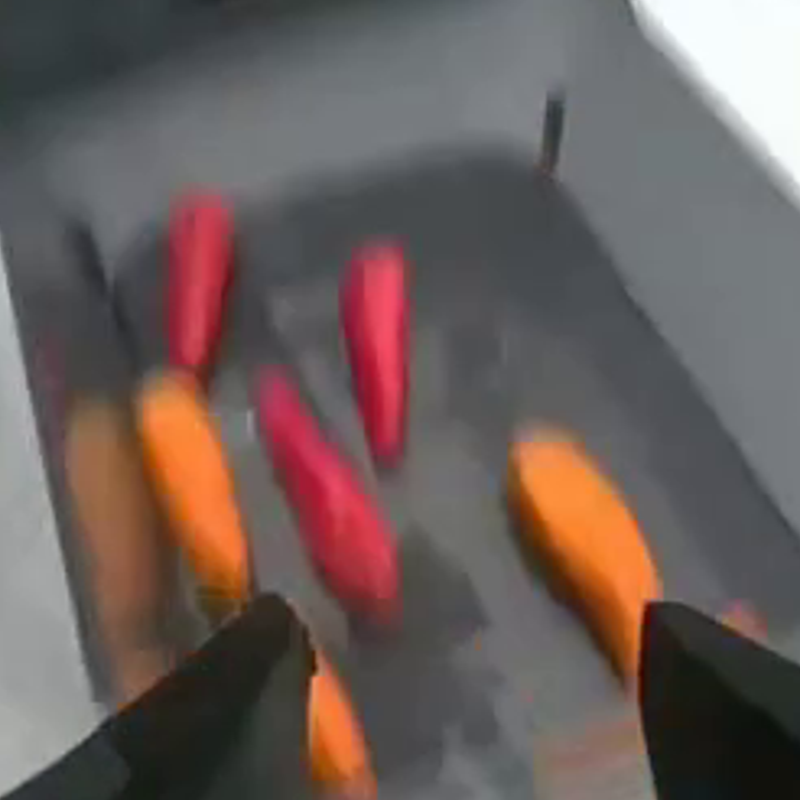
[INFO] the carrot sticks at 313,508 width (real): 1.6 cm.
